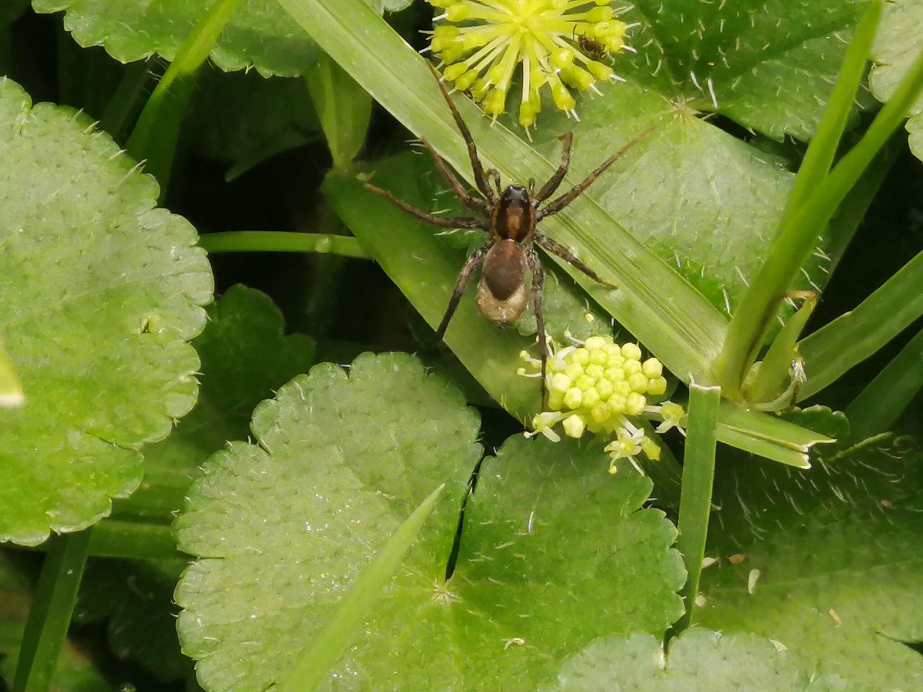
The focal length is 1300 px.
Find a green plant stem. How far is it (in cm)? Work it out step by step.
Location: (696, 489)
Edge pixels: (683, 629), (705, 388)
Span in the image = sqrt((705 - 683)^2 + (629 - 388)^2) = 242 px
Physical span ≈ 1.5 cm
Distance = focal length * physical span / span in the image = 1300 * 1.5 / 242 = 8.1 cm
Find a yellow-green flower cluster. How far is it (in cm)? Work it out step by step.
Location: (605, 396)
Edge pixels: (520, 355), (680, 427)
Span in the image = sqrt((680 - 520)^2 + (427 - 355)^2) = 175 px
Physical span ≈ 1.1 cm
Distance = focal length * physical span / span in the image = 1300 * 1.1 / 175 = 8.2 cm
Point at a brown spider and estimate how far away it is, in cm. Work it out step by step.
Location: (507, 231)
Edge pixels: (429, 65), (543, 402)
Span in the image = sqrt((543 - 429)^2 + (402 - 65)^2) = 356 px
Physical span ≈ 2.4 cm
Distance = focal length * physical span / span in the image = 1300 * 2.4 / 356 = 8.8 cm
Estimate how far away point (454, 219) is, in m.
0.09
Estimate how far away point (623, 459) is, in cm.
8.1
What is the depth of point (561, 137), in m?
0.09
